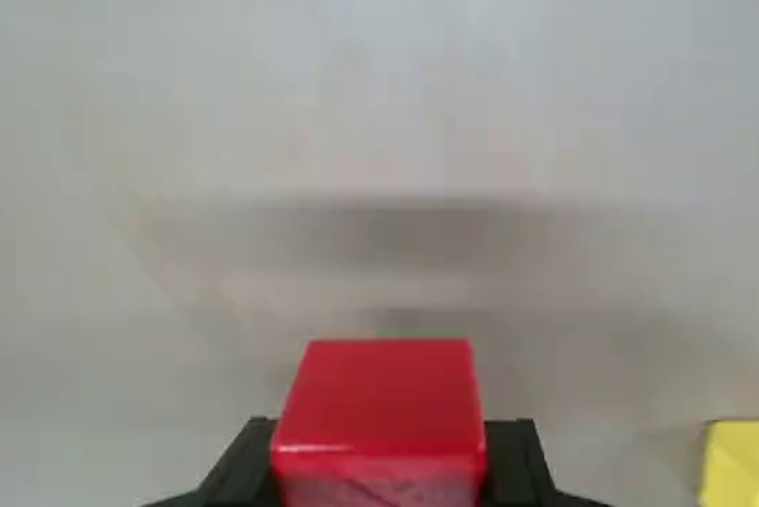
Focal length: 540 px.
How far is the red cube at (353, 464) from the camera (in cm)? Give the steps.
Actual size ≈ 4.5 cm
Edge pixels: (274, 464), (484, 464)
Apparent size = 484 − 274 = 210 px
Depth = focal length × actual size / apparent size = 540 × 4.5 / 210 = 11.6 cm
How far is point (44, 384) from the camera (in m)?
0.260
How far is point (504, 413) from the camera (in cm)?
26.3
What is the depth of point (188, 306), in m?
0.248
